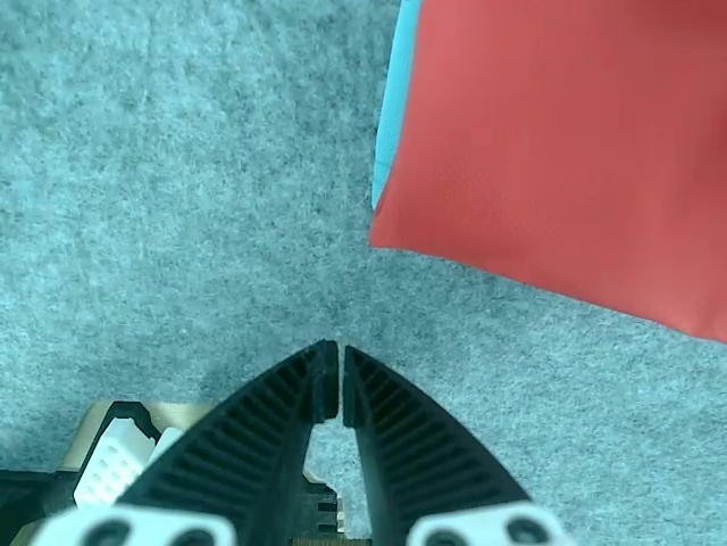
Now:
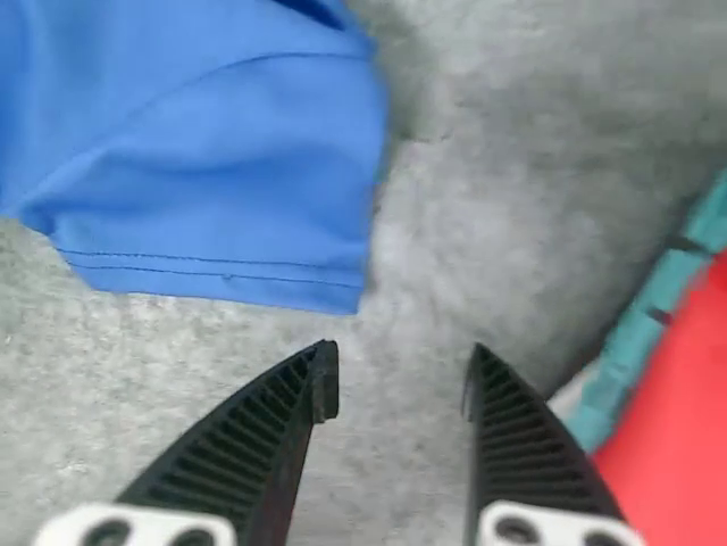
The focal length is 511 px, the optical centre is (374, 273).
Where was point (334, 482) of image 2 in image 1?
[250, 282]
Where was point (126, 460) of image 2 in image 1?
[41, 310]
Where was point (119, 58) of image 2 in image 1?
out of view
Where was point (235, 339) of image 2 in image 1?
[77, 124]
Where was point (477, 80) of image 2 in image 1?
out of view
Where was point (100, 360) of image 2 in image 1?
out of view
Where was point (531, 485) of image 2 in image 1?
on the gripper
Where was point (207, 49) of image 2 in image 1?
out of view
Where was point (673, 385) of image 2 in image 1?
out of view
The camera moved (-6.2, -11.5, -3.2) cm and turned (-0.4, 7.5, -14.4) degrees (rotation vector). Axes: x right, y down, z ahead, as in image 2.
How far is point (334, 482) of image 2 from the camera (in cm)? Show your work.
Match in image 1: (250, 282)
Lens distortion: small
Without the rotation = (250, 282) rotated by (0.4, -7.5, 14.4) degrees = (179, 238)
Shift in y = 238 − 482 = -244 px
Pixels from centre = 238 − 273 = -35 px
Depth = (focal length × move down − pixels from centre × move ahead) / shift = (511 × (-11.5) − (-35) × (-3.2)) / (-244) = (-5876.5 − 112) / (-244) = -5988.5 / (-244) = 24.5 cm
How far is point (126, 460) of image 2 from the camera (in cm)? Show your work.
Match in image 1: (41, 310)
Lens distortion: small
Without the rotation = (41, 310) rotated by (0.4, -7.5, 14.4) degrees = (-61, 208)
Shift in y = 208 − 460 = -252 px
Pixels from centre = 208 − 273 = -65 px
Depth = (focal length × move down − pixels from centre × move ahead) / shift = (511 × (-11.5) − (-65) × (-3.2)) / (-252) = (-5876.5 − 208) / (-252) = -6084.5 / (-252) = 24.1 cm
